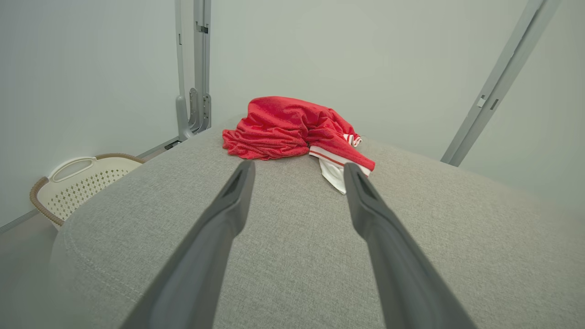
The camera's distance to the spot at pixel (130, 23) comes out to 21.2 inches.
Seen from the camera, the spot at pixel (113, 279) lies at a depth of 7.2 inches.
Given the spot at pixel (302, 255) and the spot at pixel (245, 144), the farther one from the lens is the spot at pixel (245, 144).
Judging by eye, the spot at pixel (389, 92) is 25.8 inches from the camera.
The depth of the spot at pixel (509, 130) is 25.5 inches.
